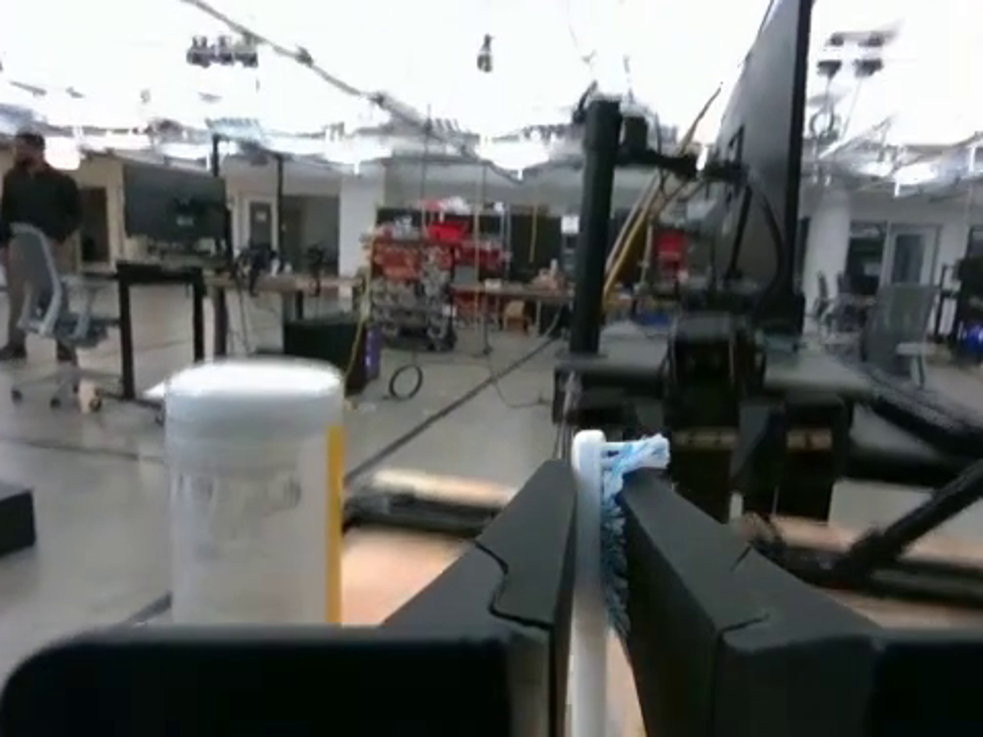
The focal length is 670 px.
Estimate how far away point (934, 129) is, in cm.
451.1
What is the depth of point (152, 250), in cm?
361.7
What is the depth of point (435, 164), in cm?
519.9
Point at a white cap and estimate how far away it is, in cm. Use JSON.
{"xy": [248, 406], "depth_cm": 38.3}
